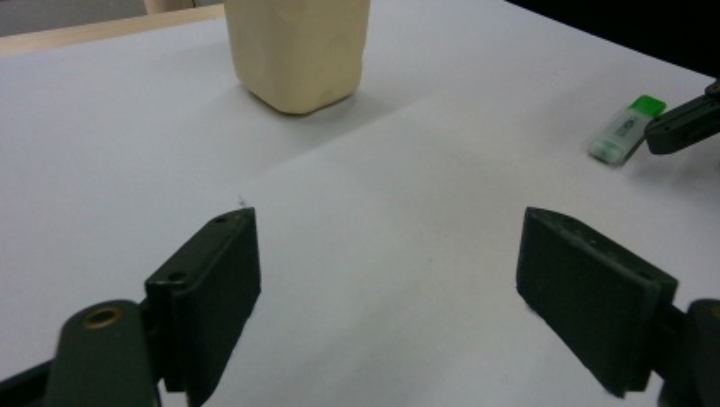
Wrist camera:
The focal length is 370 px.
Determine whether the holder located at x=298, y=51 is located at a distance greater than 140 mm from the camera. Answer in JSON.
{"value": true}
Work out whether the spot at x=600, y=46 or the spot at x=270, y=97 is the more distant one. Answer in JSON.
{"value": "spot at x=600, y=46"}
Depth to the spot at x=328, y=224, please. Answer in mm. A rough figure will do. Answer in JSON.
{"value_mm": 213}
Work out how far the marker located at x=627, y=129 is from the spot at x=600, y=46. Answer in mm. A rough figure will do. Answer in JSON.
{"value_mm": 235}
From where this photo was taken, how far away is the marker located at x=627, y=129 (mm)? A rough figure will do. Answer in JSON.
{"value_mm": 293}
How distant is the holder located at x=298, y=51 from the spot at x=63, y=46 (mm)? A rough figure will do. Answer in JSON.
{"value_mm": 245}
